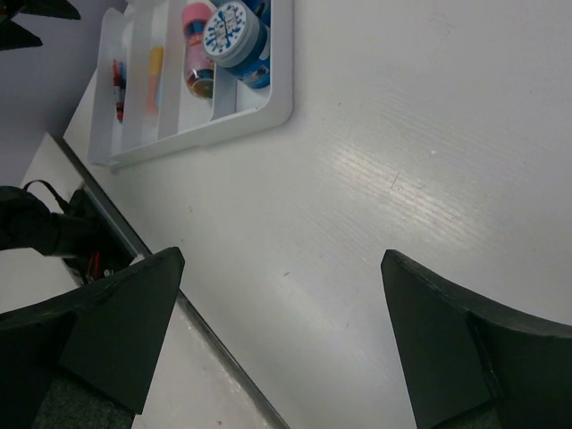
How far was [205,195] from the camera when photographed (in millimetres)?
430

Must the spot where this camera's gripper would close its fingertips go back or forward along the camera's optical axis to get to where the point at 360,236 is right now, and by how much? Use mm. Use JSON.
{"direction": "forward", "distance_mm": 169}

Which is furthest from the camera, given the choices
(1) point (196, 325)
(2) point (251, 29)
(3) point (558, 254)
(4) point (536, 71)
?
(1) point (196, 325)

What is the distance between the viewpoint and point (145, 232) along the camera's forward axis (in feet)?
1.57

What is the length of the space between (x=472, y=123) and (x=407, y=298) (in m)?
0.22

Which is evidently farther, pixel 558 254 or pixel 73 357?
pixel 558 254

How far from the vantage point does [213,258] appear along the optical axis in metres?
0.41

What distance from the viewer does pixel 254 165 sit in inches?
15.65

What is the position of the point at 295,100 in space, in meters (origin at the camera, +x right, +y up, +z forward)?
(0.002, 0.122, 0.383)

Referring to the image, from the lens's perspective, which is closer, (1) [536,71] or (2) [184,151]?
(1) [536,71]

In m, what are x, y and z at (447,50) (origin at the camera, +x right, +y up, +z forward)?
(0.135, 0.142, 0.306)

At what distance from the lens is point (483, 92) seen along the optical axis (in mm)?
284

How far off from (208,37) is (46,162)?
19.08 inches

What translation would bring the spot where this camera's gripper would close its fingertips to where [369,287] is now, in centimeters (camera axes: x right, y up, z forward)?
(7.2, -4.6, 15.6)

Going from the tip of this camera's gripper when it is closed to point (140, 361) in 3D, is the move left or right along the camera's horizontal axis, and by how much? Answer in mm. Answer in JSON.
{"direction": "left", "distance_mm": 43}

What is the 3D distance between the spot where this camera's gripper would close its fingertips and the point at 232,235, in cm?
25.5

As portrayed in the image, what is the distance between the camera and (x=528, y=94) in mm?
267

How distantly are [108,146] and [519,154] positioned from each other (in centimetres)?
55.3

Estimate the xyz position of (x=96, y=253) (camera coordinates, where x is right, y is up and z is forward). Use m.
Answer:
(-0.286, -0.060, 0.505)

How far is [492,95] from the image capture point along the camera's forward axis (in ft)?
0.92

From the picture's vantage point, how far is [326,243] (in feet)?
1.10

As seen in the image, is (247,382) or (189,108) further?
(189,108)

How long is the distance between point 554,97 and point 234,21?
29.0 centimetres

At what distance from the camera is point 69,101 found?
2.189ft

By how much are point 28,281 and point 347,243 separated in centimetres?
61.1

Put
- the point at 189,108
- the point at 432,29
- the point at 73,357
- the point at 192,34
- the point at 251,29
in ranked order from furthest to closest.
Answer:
1. the point at 189,108
2. the point at 192,34
3. the point at 251,29
4. the point at 432,29
5. the point at 73,357

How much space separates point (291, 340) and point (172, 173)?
0.27 metres
